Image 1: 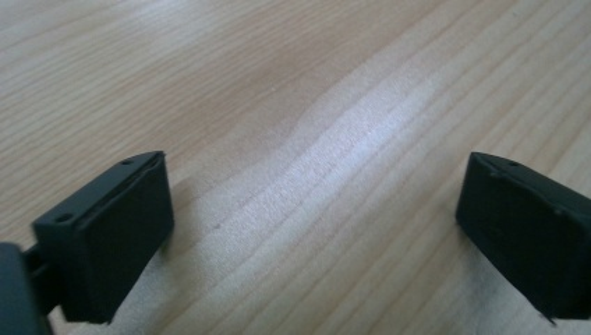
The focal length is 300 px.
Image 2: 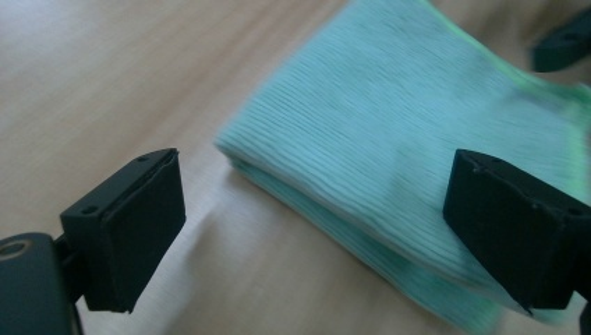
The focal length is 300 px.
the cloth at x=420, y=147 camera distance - 11.3 cm
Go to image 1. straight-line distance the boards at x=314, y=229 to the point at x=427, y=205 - 3.8 cm
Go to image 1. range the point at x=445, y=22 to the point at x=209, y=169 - 11.7 cm
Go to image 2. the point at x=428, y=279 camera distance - 11.9 cm
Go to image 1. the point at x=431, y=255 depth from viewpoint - 9.4 cm
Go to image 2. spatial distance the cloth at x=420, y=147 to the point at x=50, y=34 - 18.4 cm
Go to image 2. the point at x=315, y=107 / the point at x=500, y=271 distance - 7.4 cm
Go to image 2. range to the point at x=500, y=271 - 7.6 cm
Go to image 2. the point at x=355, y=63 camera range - 12.8 cm
